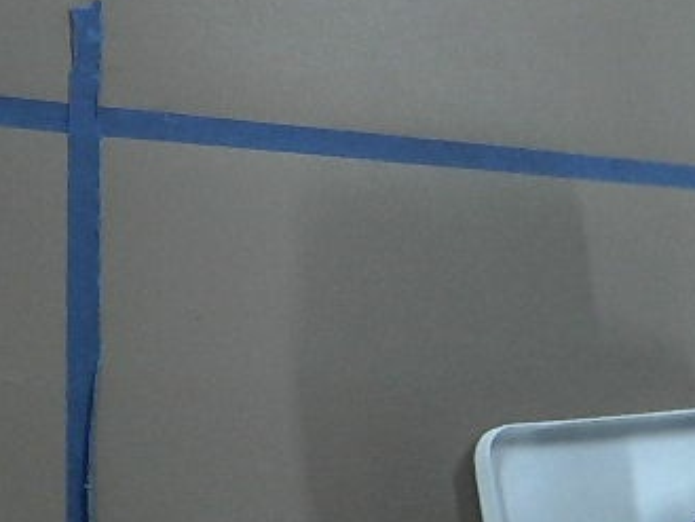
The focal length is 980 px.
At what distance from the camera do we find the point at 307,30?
1.110 feet

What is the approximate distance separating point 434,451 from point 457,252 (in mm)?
68

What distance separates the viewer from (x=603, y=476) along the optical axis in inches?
12.99

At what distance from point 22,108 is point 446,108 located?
0.146 meters

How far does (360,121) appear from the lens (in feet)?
1.102

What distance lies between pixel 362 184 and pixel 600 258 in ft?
0.305

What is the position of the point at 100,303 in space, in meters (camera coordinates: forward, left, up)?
(0.282, 0.072, -0.012)

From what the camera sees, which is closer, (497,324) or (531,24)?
(497,324)

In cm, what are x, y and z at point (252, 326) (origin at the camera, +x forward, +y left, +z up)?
(29.9, 2.9, -2.0)

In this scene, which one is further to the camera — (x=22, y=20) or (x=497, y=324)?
(x=497, y=324)

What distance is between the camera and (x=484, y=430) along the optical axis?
0.320m

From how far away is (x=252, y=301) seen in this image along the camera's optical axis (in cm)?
30.1

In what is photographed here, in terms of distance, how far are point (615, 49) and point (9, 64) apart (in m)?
0.229

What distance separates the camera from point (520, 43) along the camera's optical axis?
37.3 cm

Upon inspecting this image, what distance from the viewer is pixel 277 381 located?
297 millimetres

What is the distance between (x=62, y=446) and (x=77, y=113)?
0.334 ft

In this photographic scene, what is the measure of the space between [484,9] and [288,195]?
11.4 cm

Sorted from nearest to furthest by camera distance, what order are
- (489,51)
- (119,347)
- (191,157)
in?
(119,347), (191,157), (489,51)

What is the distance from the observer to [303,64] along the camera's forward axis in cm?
33.4

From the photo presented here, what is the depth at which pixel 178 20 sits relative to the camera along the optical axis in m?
0.320

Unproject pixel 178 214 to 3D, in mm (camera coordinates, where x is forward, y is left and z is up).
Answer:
(300, 52, 14)

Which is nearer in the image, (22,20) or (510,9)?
(22,20)

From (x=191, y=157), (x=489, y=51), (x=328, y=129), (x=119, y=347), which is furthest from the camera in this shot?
(x=489, y=51)
